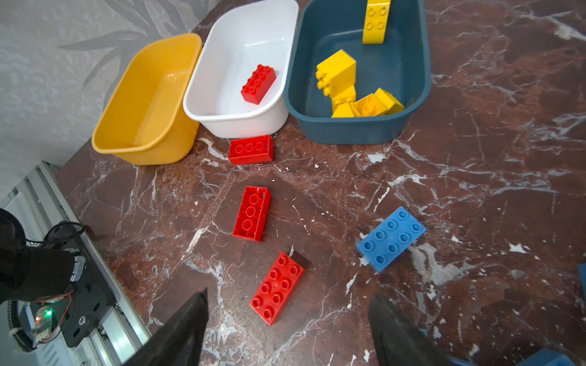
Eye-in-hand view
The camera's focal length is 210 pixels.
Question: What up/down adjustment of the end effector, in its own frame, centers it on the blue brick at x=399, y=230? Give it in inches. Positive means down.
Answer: 1.9

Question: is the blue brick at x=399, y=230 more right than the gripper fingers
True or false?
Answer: true

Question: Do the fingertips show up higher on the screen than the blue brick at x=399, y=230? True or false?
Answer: false

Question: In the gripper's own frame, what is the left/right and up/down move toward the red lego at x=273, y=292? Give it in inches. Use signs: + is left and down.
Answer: 0.4, 4.4

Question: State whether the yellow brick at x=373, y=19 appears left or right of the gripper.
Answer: right

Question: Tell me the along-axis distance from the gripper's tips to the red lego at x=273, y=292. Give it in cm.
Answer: 8.9

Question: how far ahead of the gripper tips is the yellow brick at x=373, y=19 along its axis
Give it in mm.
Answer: 325

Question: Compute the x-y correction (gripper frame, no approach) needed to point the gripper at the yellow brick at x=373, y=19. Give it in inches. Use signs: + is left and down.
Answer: -5.5, -6.2

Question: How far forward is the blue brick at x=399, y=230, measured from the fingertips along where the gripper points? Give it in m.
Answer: 0.108

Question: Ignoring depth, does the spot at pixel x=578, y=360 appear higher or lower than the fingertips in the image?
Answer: lower

